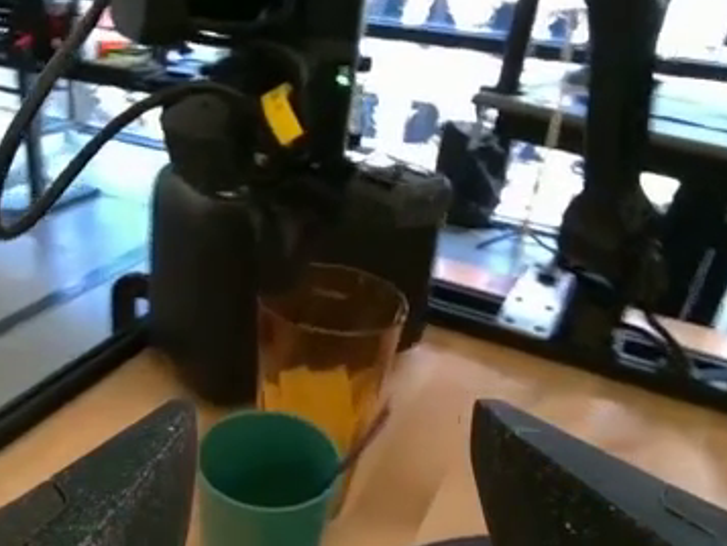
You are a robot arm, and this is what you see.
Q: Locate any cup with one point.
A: (265, 485)
